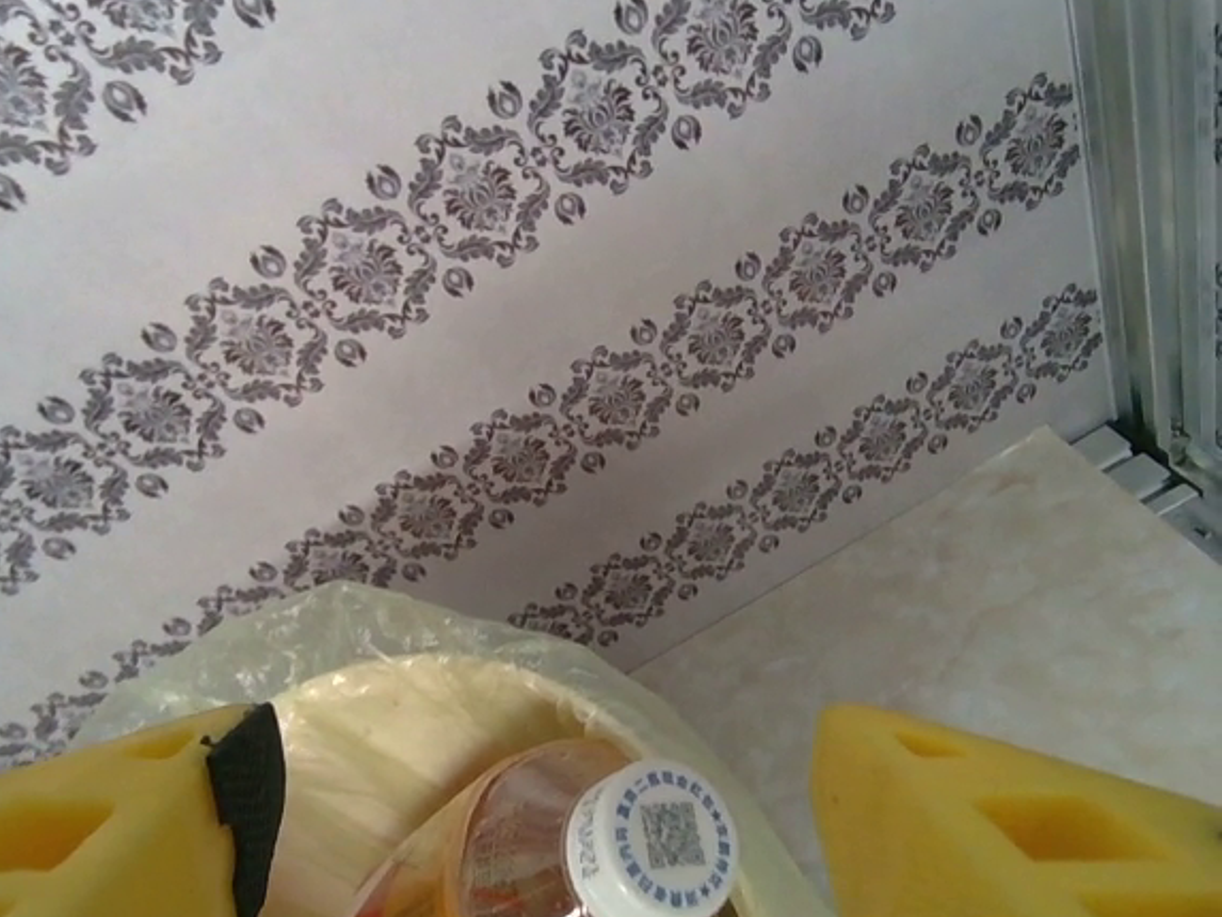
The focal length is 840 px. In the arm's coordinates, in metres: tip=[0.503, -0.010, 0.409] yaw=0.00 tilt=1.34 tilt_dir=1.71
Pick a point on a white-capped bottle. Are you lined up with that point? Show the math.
White-capped bottle: pixel (653, 843)
Going straight down, the gripper lands: below the image
Gap right in the image ~ -0.019 m
Gap up in the image ~ 0.021 m
Image right, in the arm's axes = (cos(yaw), sin(yaw)) = (cos(0.00), sin(0.00)) = (1.000, 0.000)
Image up, in the arm's axes = (-sin(yaw), cos(yaw)) = (0.000, 1.000)
Move = gap right * image right + gap up * image up = -0.019 * (1.000, 0.000) + 0.021 * (0.000, 1.000) = (-0.019, 0.021) m
Goal = tip + move = (0.503, -0.010) + (-0.019, 0.021) = (0.484, 0.011) m
Distance to move = sqrt((-0.019)**2 + 0.021**2) = 0.028 m
Lined up (within 0.02 m)? 0.028 >= 0.02, so no
